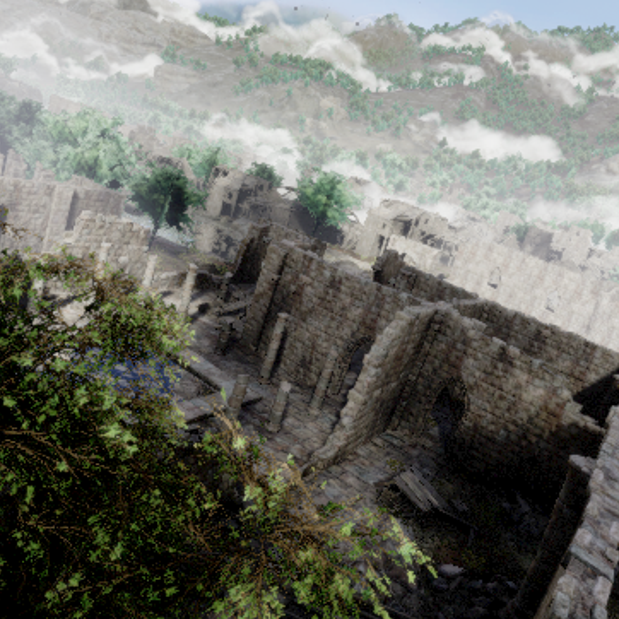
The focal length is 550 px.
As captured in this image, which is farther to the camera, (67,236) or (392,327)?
(67,236)

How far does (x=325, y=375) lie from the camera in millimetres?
27574

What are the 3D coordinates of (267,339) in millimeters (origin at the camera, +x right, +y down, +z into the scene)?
(-2415, 1761, 33396)

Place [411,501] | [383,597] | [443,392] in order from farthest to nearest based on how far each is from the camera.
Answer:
[443,392] > [411,501] > [383,597]

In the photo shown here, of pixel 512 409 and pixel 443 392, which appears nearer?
pixel 512 409

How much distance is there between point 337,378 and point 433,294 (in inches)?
424

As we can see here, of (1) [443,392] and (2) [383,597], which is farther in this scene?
(1) [443,392]

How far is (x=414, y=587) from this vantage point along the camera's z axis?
722 inches

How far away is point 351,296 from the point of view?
1181 inches

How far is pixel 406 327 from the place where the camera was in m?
24.8

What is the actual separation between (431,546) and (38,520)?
16.8 metres

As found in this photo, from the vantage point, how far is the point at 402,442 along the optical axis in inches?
1096

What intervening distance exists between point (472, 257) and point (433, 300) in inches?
1640

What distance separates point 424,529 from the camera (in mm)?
21565

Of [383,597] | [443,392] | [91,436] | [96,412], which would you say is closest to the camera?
[91,436]

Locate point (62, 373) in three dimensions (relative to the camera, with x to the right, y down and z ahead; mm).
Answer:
(-2607, 670, 6063)

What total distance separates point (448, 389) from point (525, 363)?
10.8m

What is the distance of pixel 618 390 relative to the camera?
26559 millimetres

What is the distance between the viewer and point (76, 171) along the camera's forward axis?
180 feet

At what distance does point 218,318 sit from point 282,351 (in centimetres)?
633

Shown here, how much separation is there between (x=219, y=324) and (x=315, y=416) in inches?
450

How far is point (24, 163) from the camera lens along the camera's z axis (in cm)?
6111

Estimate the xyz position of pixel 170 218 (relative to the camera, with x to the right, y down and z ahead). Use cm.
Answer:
(-1386, -929, 5572)
